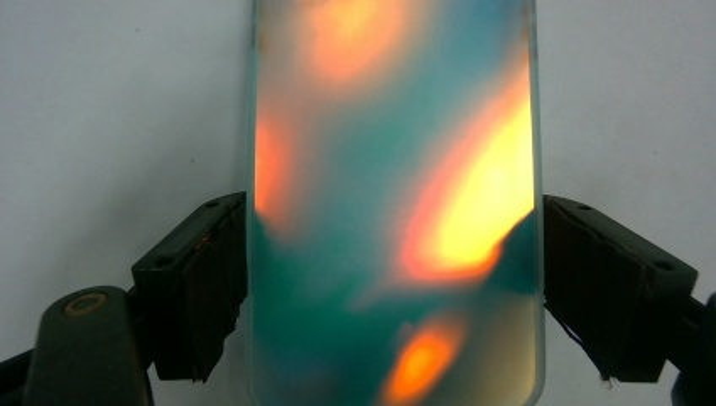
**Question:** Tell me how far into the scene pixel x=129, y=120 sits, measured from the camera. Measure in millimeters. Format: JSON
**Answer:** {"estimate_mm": 104}

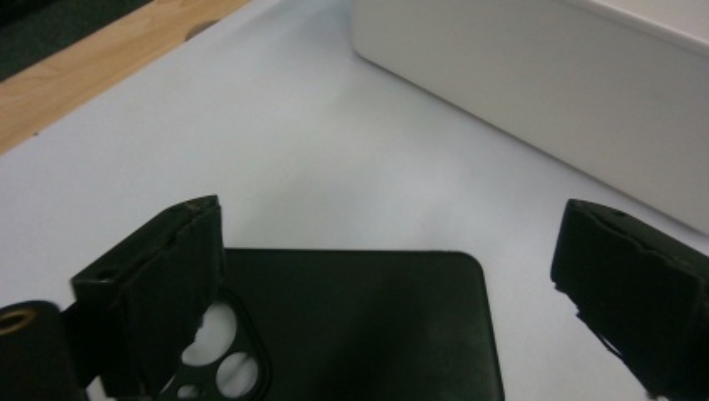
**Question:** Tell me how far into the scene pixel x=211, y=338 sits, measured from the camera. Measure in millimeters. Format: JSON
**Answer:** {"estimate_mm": 161}

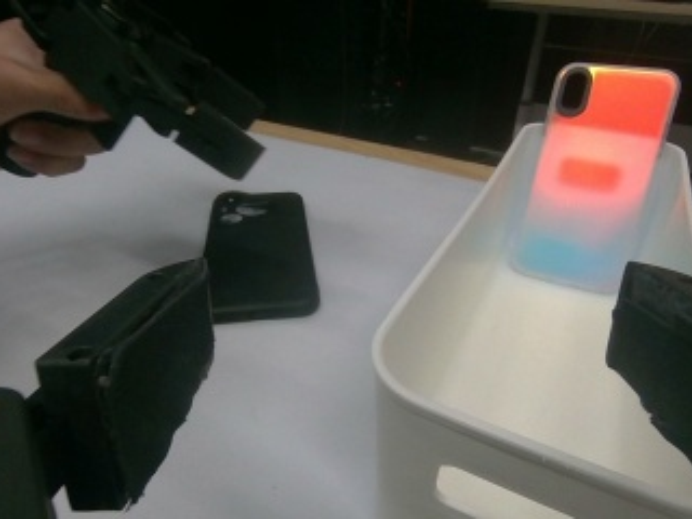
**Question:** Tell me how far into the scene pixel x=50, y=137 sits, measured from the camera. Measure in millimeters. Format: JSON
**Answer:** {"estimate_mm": 256}

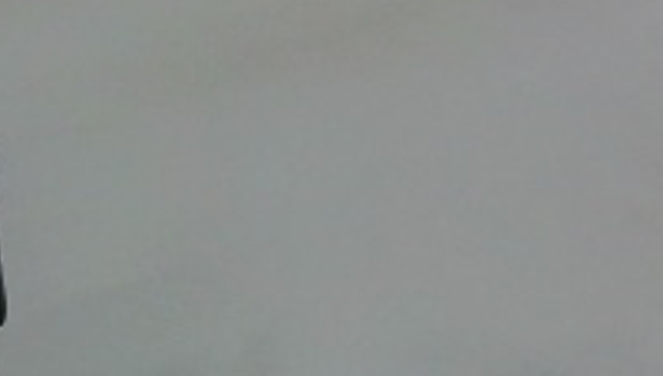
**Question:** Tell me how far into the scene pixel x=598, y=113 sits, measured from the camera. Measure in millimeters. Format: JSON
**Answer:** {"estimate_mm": 312}

